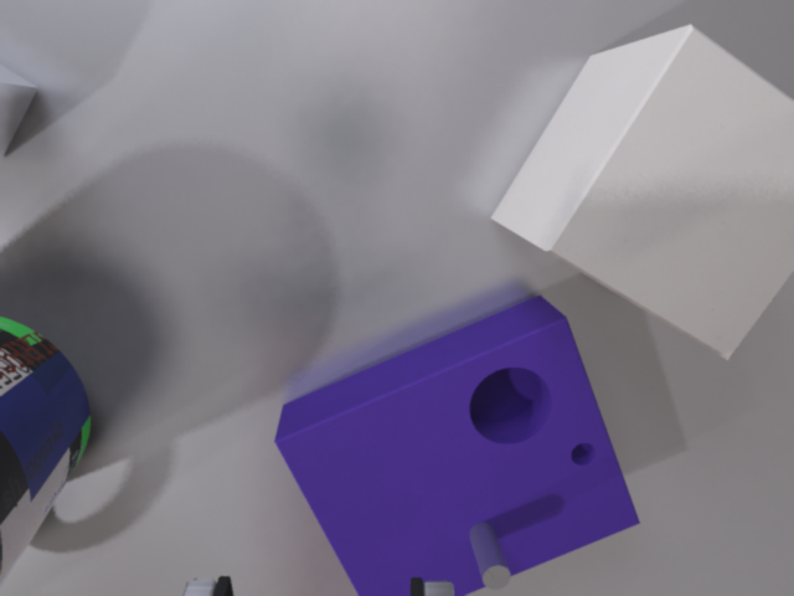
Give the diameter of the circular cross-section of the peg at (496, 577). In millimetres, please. about 8 mm
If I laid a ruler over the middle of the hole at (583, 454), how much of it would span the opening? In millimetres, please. about 7 mm
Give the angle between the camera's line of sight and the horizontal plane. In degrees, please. about 74°
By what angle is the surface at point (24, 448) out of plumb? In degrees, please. about 4°
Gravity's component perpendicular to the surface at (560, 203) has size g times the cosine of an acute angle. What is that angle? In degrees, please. about 90°
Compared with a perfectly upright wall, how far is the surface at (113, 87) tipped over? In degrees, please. about 90°
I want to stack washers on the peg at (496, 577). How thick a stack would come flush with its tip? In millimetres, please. about 18 mm
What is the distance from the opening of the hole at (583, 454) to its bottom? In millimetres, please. about 4 mm
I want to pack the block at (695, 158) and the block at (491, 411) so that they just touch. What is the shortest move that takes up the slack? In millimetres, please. about 12 mm
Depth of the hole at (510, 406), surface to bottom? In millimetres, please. about 13 mm
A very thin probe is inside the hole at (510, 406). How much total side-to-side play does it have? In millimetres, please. about 23 mm
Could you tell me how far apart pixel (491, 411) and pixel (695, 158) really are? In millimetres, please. about 91 mm
